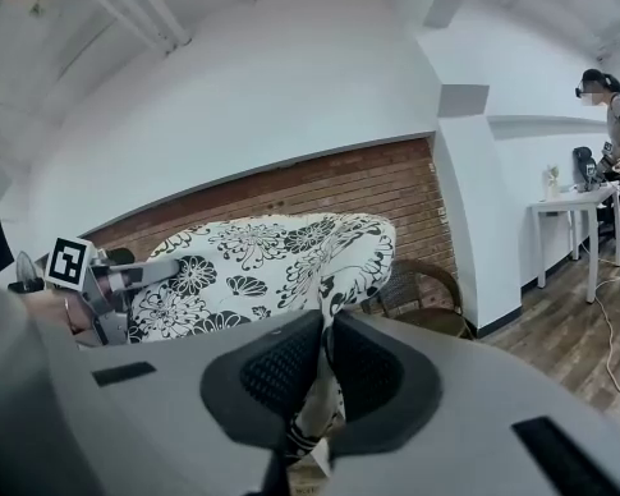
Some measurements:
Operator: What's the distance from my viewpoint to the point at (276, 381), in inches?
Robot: About 3.0 in.
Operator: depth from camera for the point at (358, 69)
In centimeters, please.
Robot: That's 39.1 cm.
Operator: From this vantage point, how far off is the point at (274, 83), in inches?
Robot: Somewhere near 16.6 in.
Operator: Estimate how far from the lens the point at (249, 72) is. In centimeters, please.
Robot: Its depth is about 41.8 cm.
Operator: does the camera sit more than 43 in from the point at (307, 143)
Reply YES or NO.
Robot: NO
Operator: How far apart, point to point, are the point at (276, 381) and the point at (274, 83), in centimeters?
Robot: Roughly 62.2 cm.
